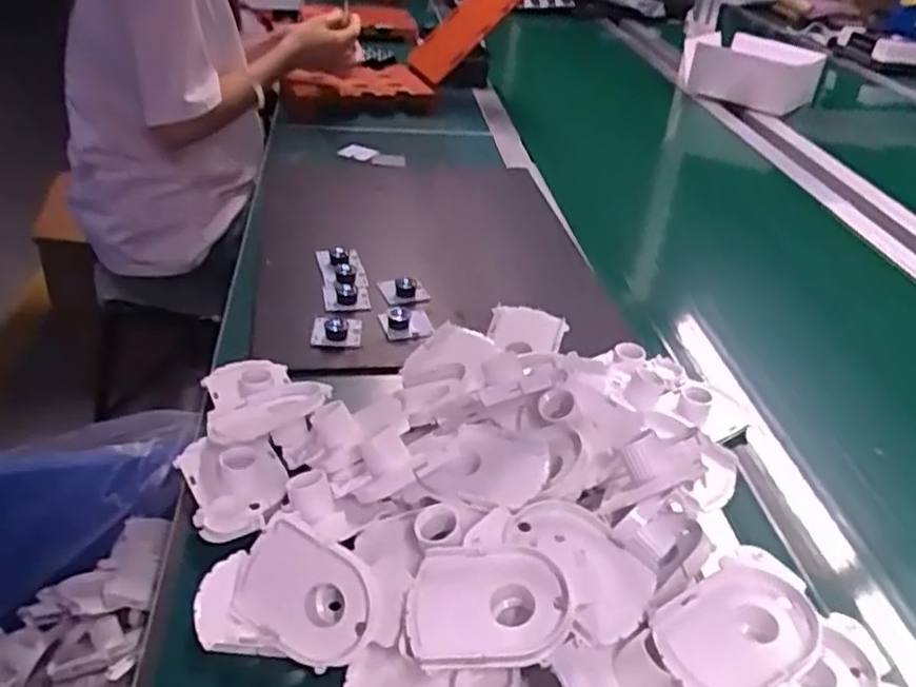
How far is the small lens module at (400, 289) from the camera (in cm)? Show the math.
Edge pixels: (377, 283), (430, 299)
True size ~ 5.8 cm
Apparent size = sqrt((430 - 377)**2 + (299 - 283)**2) = 55 px
Focal length ~ 780 px
Distance from the camera = focal length * true size / apparent size = 780 * 5.8 / 55 = 82.3 cm
